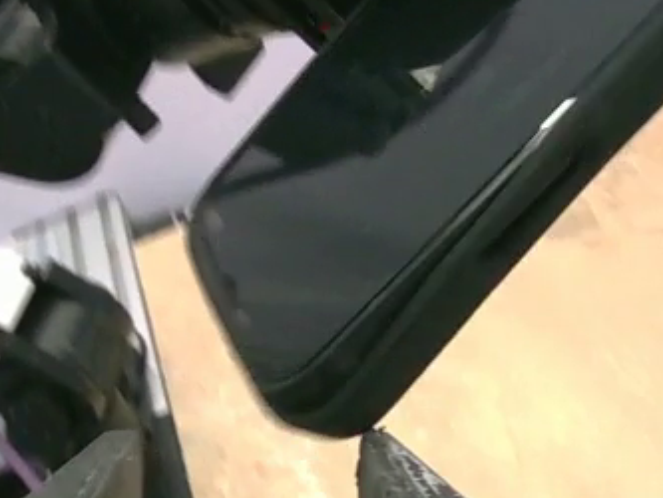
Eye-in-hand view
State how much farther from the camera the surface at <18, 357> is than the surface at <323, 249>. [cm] About 27.1 cm
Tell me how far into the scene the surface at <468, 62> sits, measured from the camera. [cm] About 14.4 cm
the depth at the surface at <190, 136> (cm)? About 74.7 cm
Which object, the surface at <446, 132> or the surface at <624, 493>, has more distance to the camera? The surface at <624, 493>
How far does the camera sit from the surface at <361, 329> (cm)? About 13.0 cm
